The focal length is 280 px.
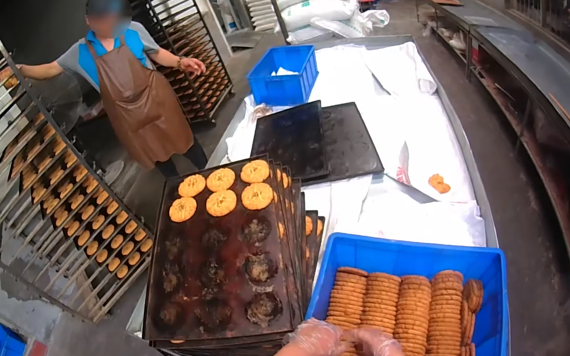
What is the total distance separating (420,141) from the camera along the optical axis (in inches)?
47.45

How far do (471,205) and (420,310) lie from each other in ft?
1.573

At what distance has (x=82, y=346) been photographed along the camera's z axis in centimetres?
122.8

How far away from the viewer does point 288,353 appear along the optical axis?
428mm

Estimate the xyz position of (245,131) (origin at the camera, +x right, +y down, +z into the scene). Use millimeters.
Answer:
(-214, -258, 1511)

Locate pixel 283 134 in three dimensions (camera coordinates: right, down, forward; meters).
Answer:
(-0.006, -0.227, 1.461)

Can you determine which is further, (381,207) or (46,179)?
(46,179)

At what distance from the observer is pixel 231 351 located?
0.620 m

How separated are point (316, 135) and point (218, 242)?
0.792m

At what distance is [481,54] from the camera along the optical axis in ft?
6.952

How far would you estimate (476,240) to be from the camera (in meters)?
0.805

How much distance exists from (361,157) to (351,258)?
0.576 m

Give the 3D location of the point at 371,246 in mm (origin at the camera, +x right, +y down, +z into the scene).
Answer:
(239, 183, 724)

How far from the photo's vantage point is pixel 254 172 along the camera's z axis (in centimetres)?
92.3

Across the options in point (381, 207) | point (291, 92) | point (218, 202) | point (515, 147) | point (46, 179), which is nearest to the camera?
point (218, 202)

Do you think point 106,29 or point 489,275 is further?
point 106,29

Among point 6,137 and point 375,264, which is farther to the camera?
point 6,137

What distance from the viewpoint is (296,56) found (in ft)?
6.185

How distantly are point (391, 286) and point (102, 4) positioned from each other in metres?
1.908

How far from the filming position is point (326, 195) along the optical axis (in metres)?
1.111

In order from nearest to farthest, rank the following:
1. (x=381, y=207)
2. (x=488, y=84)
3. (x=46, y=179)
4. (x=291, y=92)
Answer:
(x=381, y=207)
(x=46, y=179)
(x=291, y=92)
(x=488, y=84)

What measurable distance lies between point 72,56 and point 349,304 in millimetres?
1804

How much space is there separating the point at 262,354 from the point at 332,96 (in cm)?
139.3
